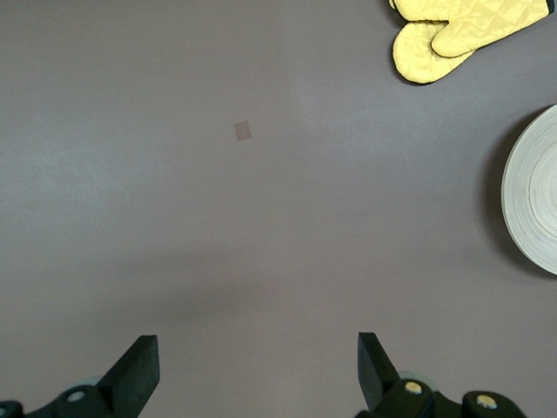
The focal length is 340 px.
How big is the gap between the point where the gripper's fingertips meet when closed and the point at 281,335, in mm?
454

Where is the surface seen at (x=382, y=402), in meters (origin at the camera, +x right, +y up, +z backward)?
(0.030, -0.056, -0.099)

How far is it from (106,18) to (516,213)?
731mm

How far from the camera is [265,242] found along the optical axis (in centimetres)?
57.6

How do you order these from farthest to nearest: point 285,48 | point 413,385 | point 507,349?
point 507,349 > point 285,48 > point 413,385

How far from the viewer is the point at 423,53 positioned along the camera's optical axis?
0.528 m

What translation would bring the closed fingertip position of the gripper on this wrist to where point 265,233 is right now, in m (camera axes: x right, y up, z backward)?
(-0.017, 0.027, -0.410)

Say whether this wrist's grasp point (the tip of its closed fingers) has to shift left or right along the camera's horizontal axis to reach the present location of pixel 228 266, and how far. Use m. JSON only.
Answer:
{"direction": "left", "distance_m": 0.080}

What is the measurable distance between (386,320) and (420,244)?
0.479 ft

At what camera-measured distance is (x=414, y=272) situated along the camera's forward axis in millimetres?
578

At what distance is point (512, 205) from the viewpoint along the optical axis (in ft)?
1.725

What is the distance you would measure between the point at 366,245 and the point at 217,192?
0.269 meters

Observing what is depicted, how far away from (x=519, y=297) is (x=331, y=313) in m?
0.327

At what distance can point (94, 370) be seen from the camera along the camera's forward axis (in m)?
0.603

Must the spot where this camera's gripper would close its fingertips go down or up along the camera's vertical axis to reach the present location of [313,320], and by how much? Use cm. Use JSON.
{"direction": "down", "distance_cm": 12.6}

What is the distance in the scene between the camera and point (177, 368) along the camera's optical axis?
23.63 inches

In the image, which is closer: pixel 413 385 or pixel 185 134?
pixel 413 385

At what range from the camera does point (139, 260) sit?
583mm

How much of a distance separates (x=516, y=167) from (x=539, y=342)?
318 millimetres

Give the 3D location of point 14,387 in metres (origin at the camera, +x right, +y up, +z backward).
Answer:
(-0.483, -0.317, -0.608)

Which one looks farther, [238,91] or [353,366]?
[353,366]

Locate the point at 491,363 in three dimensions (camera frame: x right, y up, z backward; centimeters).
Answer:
(37.2, -26.7, -59.2)

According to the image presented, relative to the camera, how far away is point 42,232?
58.1cm

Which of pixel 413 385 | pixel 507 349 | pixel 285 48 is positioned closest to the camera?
pixel 413 385

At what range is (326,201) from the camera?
569 mm

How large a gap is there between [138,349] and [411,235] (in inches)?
20.46
